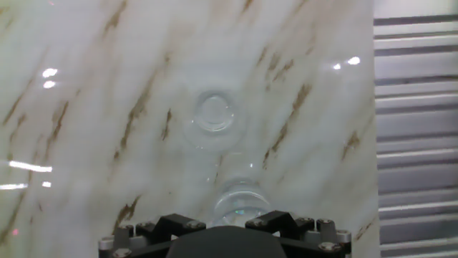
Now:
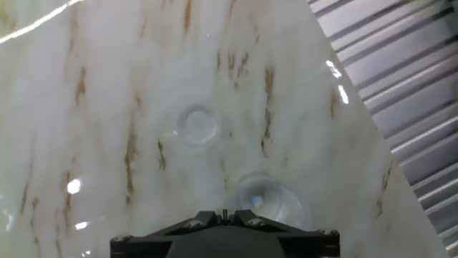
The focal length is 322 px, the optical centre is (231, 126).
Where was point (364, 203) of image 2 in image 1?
out of view
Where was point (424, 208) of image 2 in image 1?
out of view
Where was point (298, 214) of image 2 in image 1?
out of view
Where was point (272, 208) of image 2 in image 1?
out of view
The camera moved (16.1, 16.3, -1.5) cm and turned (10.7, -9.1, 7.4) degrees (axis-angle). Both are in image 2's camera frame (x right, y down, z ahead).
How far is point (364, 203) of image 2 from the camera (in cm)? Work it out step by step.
In image 1: out of view, so can't triangulate
Depth: about 40.7 cm
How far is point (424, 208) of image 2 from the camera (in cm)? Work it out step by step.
In image 1: out of view, so can't triangulate
Depth: about 39.9 cm
